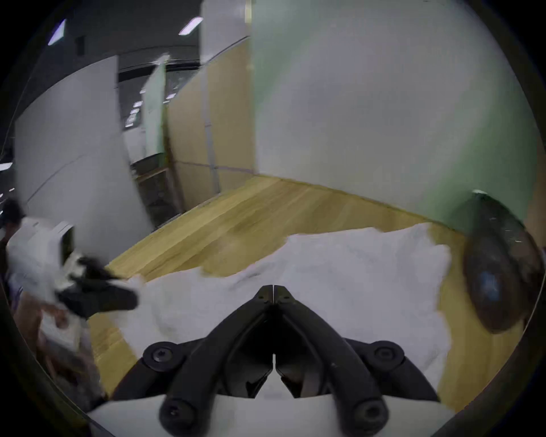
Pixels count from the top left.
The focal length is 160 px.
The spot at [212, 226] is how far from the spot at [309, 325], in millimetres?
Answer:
Roughly 393 mm.
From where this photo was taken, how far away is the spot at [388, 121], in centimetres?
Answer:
Depth: 30.4 cm.
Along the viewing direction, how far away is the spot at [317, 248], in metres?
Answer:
That's 0.299 m.
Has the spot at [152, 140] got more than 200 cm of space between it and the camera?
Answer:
No
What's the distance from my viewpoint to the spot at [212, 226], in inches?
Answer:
It's roughly 16.3 in from the lens.
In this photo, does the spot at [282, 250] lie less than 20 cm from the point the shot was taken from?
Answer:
No
